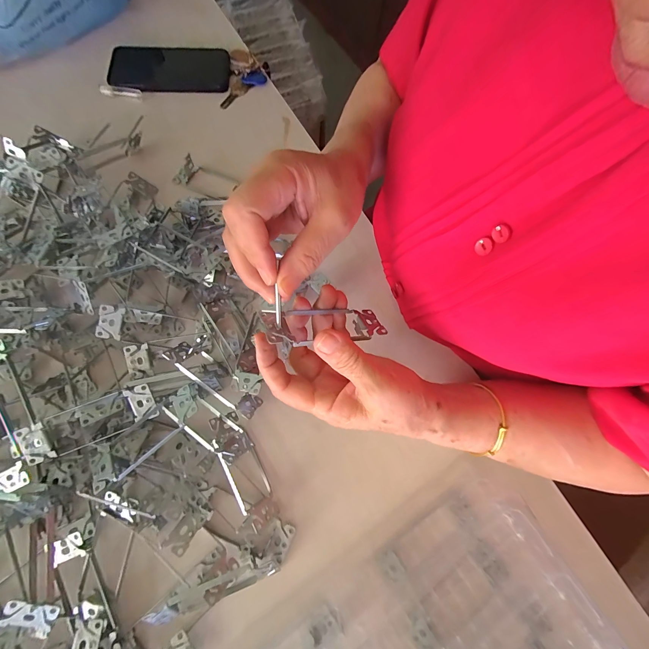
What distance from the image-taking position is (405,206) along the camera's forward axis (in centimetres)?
23.8

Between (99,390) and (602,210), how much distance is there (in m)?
0.431

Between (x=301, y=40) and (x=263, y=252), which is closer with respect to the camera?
(x=263, y=252)

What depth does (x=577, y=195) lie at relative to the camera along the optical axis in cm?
16.1

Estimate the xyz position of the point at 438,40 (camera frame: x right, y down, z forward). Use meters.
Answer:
(0.077, -0.190, 0.196)

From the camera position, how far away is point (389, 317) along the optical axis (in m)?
0.346

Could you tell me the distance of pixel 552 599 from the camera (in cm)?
25.1

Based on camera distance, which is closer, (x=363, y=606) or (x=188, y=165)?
(x=363, y=606)

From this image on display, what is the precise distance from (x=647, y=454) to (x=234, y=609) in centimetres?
36.8

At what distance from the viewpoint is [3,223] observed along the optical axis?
0.310m

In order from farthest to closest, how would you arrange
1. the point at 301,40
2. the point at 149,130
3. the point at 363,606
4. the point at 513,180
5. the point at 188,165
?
the point at 301,40
the point at 149,130
the point at 188,165
the point at 363,606
the point at 513,180

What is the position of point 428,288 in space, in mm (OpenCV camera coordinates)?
(88, -30, 246)

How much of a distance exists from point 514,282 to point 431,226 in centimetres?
7.2

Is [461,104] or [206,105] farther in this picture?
[206,105]

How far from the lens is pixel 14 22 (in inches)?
14.93

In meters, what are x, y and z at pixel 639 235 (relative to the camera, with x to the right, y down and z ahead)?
(0.160, -0.045, 0.148)

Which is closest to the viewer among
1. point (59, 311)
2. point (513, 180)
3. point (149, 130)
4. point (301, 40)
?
point (513, 180)

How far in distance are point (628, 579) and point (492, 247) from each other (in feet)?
2.262

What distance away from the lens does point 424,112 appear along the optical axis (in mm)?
211

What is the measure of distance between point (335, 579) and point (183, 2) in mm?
875

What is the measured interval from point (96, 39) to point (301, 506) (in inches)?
28.77

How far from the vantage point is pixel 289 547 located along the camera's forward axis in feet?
0.900

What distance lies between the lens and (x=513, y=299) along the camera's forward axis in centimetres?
19.8
